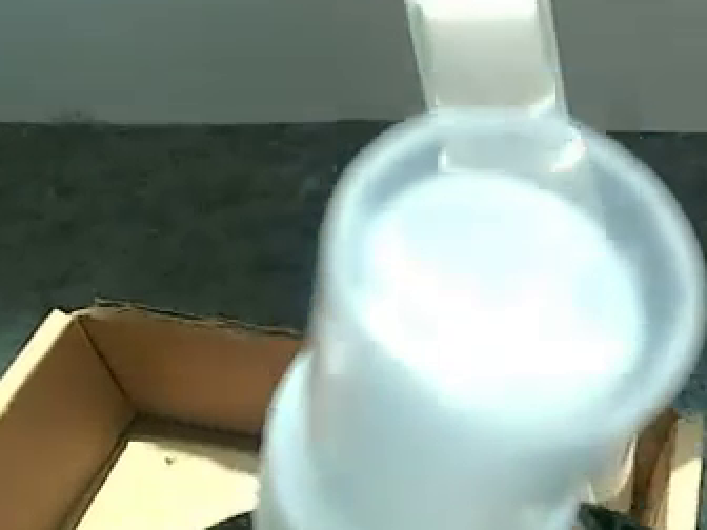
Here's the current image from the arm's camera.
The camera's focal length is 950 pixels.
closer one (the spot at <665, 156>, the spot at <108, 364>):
The spot at <108, 364>.
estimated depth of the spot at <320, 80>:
33.2 cm.
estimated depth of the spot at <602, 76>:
30.9 cm.
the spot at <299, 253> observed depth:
29.9 cm.
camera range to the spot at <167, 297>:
29.3 cm.
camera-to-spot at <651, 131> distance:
31.9 cm.
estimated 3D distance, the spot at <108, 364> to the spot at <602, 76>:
17.9 cm.
